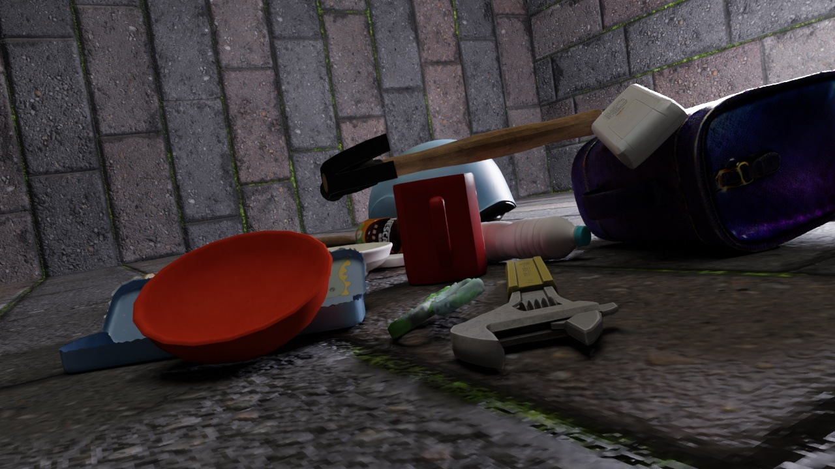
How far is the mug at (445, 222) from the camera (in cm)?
57.1
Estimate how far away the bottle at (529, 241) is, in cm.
61.4
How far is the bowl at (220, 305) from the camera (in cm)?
37.8
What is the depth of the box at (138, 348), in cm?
45.3
